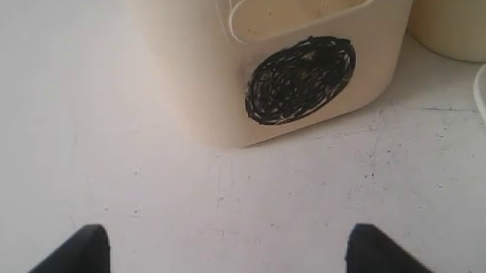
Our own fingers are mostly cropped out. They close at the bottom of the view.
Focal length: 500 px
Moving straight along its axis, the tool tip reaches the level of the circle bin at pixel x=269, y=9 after 32.2 cm.
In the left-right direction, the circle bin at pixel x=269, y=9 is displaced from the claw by 3.7 cm right.
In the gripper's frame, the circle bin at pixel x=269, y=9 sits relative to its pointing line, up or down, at 1.7 cm up.
